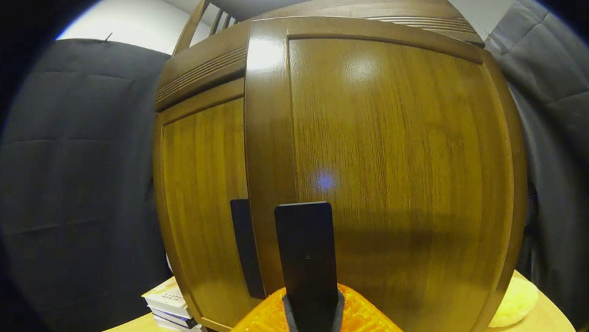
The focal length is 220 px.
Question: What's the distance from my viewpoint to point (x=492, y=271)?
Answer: The depth is 100 mm.

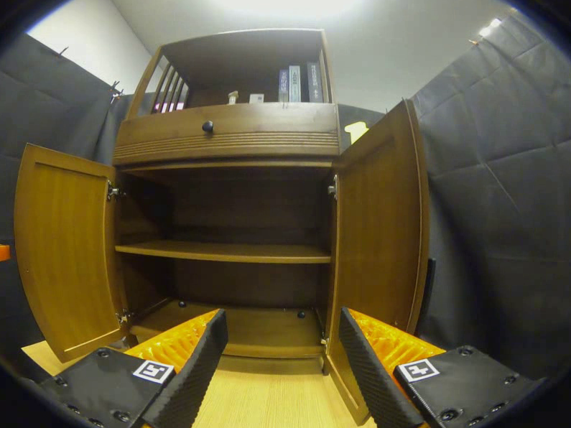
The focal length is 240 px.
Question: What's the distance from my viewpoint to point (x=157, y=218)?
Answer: The depth is 630 mm.

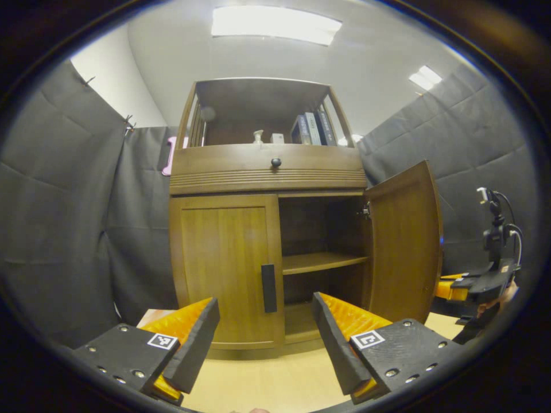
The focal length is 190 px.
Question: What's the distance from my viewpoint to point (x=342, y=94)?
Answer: The depth is 1717 mm.

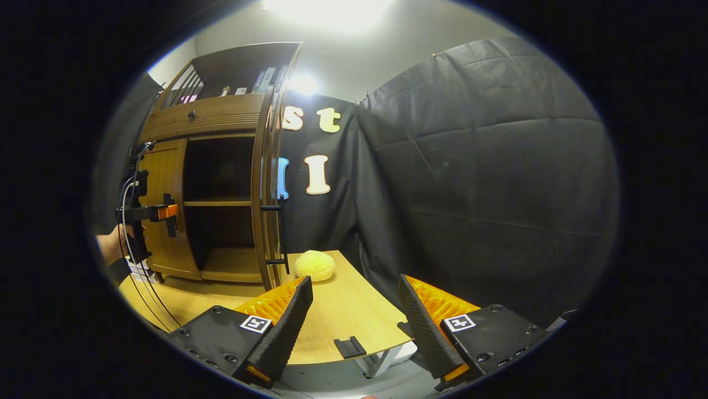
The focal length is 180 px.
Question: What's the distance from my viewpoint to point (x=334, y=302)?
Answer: The depth is 517 mm.

